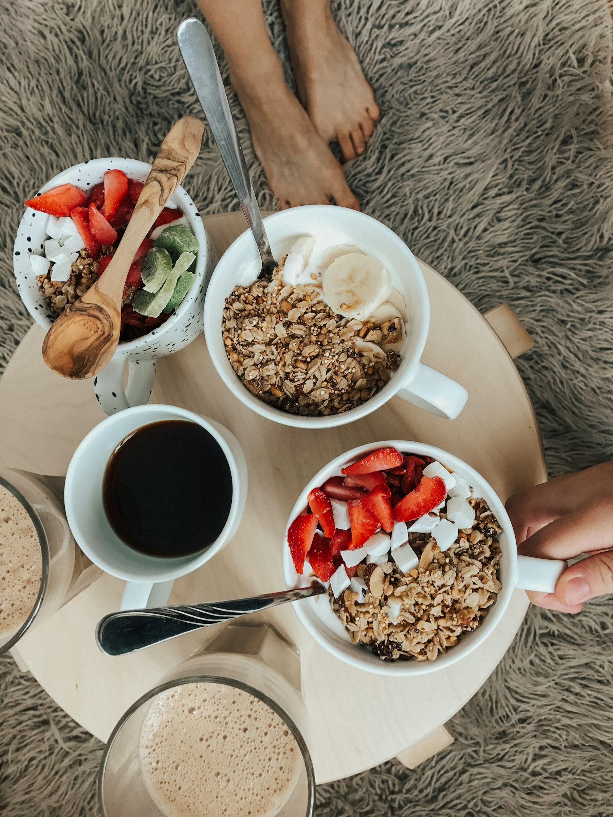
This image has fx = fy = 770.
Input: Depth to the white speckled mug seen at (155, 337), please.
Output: 44.5 centimetres
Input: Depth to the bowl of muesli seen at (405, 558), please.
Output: 44.2 centimetres
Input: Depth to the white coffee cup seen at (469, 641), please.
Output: 43.3 centimetres
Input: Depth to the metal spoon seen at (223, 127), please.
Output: 40.4 centimetres
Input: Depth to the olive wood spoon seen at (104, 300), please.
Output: 41.8 centimetres
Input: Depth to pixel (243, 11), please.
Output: 60.8 centimetres
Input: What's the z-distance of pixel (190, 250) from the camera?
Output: 44.9 centimetres
